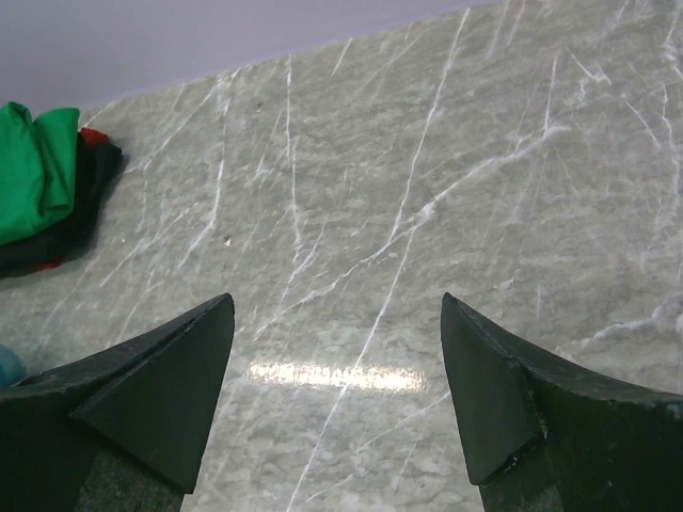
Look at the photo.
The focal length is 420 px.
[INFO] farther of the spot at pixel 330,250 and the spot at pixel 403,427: The spot at pixel 330,250
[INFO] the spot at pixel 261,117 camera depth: 55.2 cm
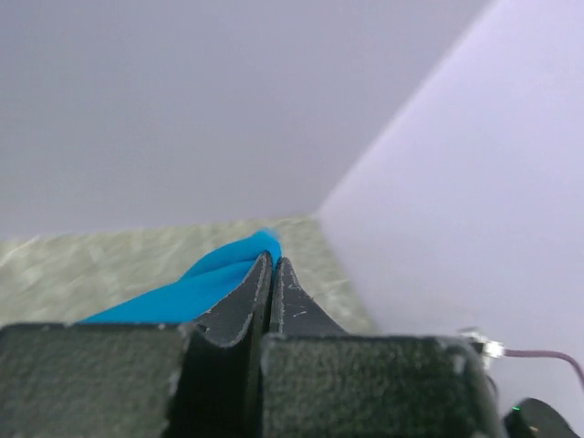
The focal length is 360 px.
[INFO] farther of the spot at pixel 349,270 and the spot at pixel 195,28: The spot at pixel 349,270
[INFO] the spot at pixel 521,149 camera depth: 64.1 cm
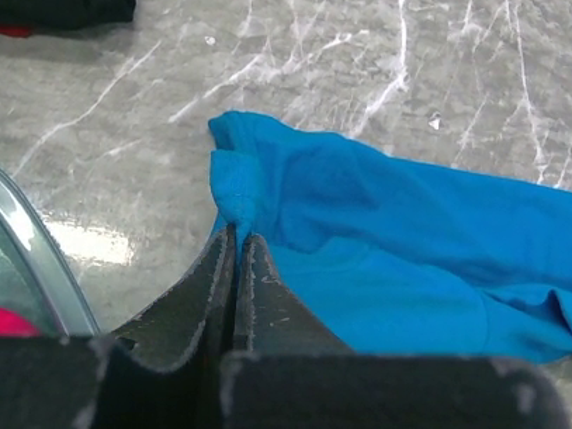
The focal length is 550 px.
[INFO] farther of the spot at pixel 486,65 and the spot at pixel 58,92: The spot at pixel 486,65
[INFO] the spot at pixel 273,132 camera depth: 34.3 cm
